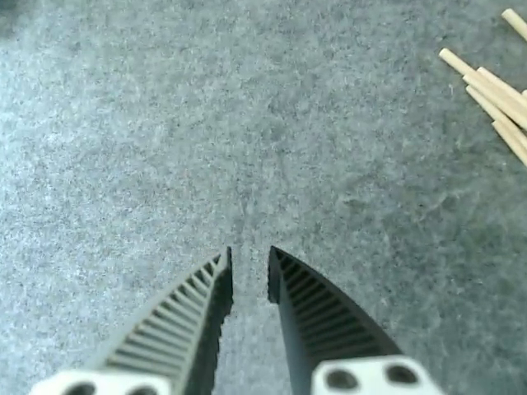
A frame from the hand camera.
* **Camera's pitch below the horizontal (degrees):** 73
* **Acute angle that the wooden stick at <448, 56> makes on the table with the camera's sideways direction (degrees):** 52
